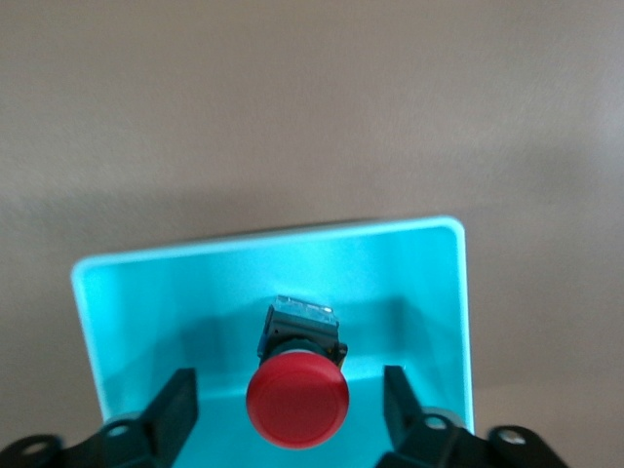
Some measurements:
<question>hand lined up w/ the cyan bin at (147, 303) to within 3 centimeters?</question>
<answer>no</answer>
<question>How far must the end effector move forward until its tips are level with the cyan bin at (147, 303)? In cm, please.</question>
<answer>1.5 centimeters</answer>
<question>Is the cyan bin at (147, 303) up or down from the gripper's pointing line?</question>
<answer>up</answer>
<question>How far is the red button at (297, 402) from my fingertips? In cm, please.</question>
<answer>2.9 centimeters</answer>
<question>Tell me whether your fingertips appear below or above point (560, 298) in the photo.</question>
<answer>below</answer>
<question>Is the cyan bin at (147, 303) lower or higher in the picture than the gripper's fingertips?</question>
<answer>higher</answer>
